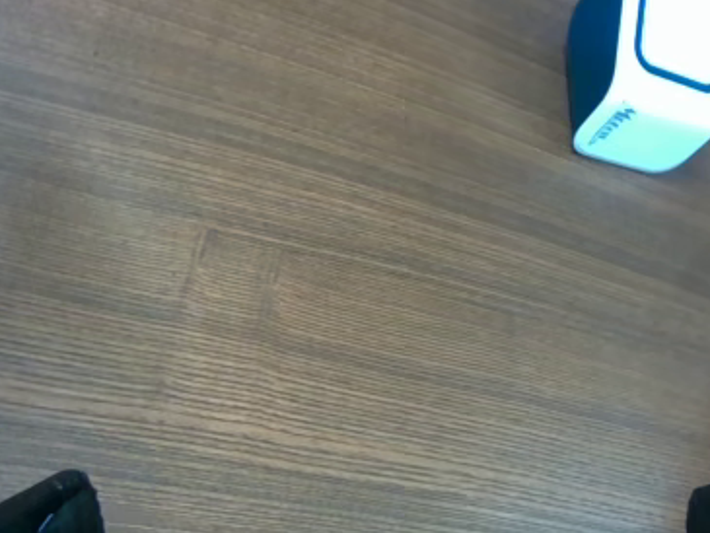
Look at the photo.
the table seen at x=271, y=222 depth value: 323 mm
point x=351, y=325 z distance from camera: 316 mm
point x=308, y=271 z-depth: 319 mm
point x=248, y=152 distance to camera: 334 mm
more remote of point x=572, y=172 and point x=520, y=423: point x=572, y=172
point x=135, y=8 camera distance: 344 mm
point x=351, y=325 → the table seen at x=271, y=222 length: 65 mm
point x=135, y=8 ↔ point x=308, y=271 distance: 168 mm
